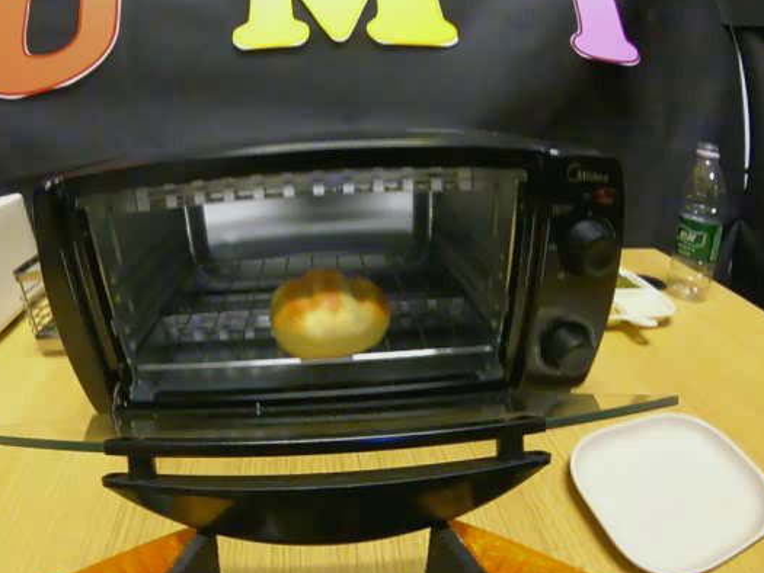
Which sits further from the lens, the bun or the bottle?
bottle

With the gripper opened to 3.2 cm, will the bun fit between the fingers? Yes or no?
No

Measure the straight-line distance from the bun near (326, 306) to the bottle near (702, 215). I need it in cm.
44.4

